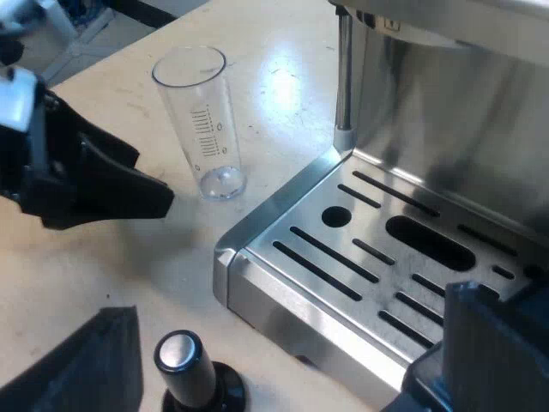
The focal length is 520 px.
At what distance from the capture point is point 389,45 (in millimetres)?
295

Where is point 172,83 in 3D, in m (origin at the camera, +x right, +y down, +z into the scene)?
(-0.079, -0.095, 0.380)

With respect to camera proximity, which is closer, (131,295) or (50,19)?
(50,19)

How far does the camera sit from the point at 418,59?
0.288 meters

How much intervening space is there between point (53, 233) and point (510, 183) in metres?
0.341

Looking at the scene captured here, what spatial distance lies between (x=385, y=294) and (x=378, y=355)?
0.117 feet

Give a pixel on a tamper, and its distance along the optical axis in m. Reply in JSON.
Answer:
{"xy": [193, 373], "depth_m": 0.263}

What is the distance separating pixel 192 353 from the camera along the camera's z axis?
0.858 feet

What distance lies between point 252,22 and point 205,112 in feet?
1.042

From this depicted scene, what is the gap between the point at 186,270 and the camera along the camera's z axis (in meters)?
0.387

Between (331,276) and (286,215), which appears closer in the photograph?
(331,276)

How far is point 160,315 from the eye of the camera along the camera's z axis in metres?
0.364

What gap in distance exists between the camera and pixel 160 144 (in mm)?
492

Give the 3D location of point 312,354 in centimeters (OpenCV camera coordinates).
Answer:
(1.8, 8.0, 30.2)

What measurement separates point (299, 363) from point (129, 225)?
186 millimetres

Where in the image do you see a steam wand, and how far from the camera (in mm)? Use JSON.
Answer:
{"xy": [343, 77], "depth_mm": 305}

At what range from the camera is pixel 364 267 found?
304 mm

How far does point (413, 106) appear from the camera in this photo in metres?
0.309

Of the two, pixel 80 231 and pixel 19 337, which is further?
pixel 80 231
